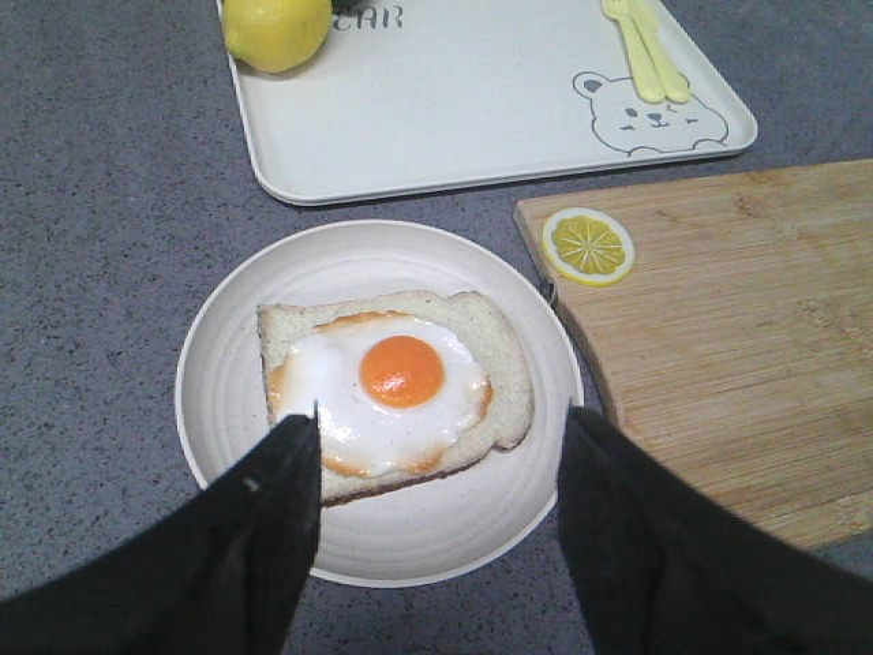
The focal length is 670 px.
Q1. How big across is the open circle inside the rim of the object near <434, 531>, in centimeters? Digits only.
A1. 19

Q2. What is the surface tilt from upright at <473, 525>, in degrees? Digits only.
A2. 62

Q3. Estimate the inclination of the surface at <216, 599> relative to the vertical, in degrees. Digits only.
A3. 13

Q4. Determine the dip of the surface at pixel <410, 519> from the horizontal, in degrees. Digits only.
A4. 7

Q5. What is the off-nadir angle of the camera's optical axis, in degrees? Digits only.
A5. 33

